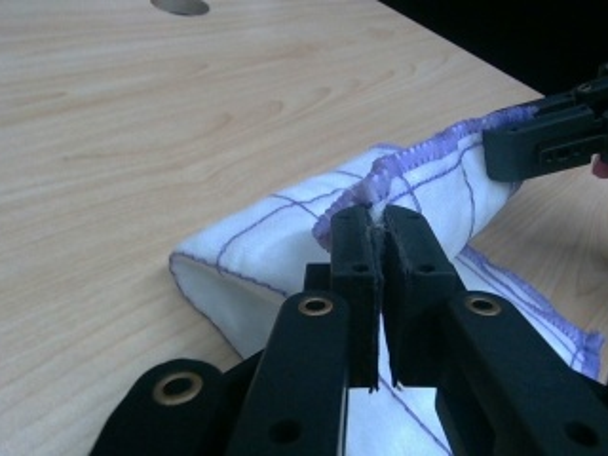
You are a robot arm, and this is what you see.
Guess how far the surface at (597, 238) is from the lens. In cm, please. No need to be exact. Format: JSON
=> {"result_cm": 25}
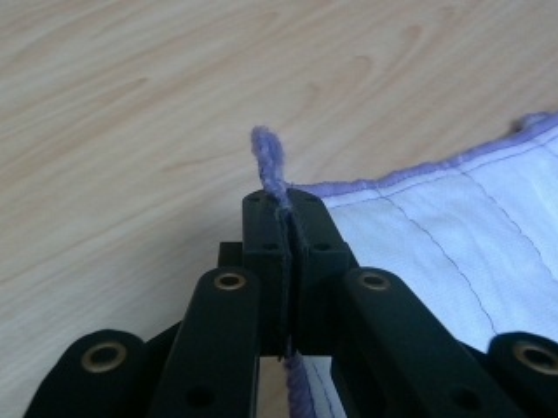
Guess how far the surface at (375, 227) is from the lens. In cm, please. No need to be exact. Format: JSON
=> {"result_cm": 17}
